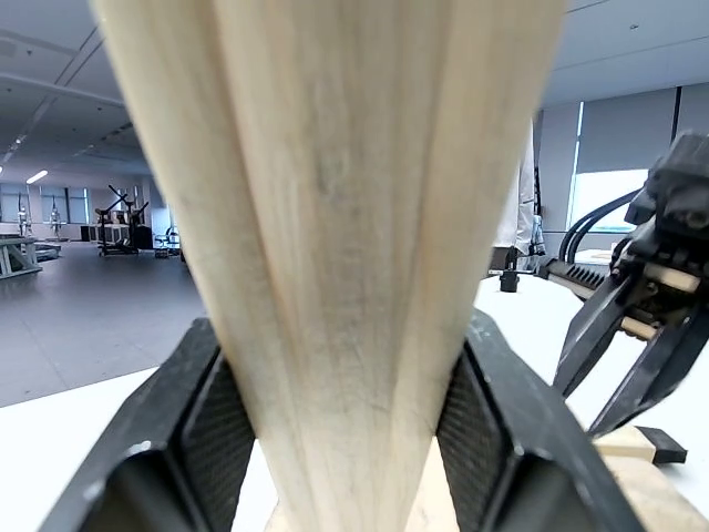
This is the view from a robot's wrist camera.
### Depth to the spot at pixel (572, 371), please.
roughly 0.149 metres

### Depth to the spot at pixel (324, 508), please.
roughly 0.086 metres

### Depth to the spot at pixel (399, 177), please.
roughly 0.046 metres

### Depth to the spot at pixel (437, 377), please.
roughly 0.065 metres

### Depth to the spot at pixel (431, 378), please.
roughly 0.065 metres

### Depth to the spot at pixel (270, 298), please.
roughly 0.055 metres

